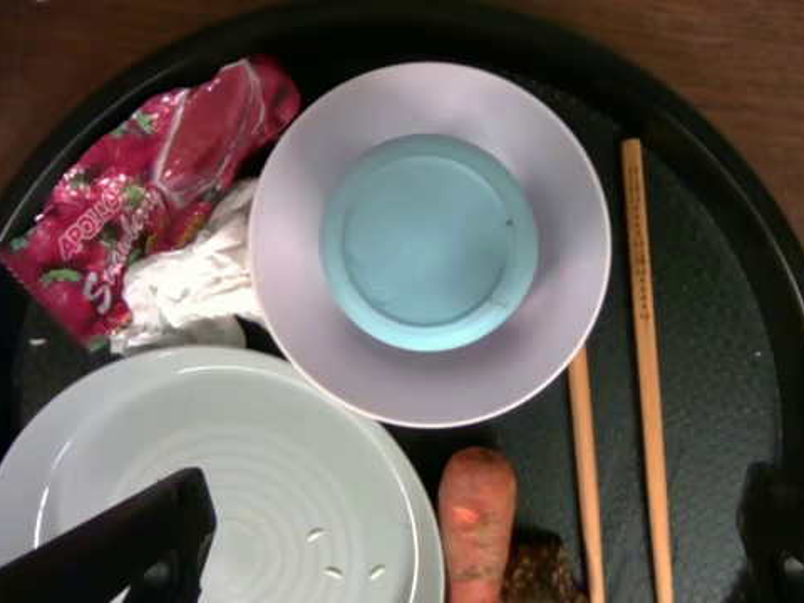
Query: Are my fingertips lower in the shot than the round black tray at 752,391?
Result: yes
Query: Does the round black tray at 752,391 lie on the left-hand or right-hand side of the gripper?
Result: right
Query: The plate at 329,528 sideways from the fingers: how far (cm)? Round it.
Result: 6 cm left
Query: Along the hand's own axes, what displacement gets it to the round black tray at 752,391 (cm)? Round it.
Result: 12 cm right / 6 cm down / 12 cm forward
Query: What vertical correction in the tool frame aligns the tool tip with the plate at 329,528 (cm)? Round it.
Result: 11 cm down
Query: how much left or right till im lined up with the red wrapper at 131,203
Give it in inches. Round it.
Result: 5 in left
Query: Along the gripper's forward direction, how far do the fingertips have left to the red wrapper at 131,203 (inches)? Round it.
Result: 5 in
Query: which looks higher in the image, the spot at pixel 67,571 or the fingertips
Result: the fingertips
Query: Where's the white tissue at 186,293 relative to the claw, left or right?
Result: left
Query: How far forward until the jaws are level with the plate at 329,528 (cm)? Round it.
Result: 9 cm
